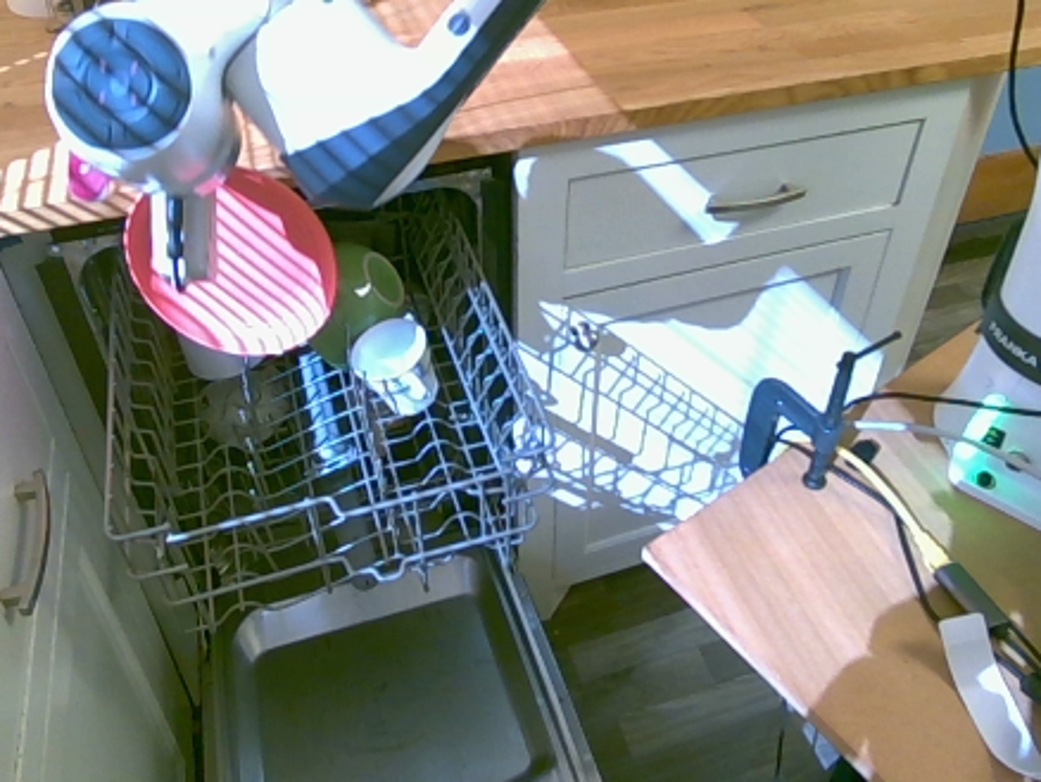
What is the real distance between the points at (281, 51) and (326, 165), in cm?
6.6
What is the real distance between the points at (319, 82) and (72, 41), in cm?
12.3
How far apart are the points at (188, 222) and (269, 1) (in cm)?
19.3
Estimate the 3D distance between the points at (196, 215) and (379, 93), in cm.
19.6
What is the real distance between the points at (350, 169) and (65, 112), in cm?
14.5
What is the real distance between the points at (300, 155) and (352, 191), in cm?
3.5
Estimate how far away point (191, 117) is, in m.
0.478
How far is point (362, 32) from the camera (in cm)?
52.9
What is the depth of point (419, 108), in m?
0.519
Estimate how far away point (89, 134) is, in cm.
46.8
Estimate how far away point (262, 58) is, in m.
0.511
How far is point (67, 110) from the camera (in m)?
0.466
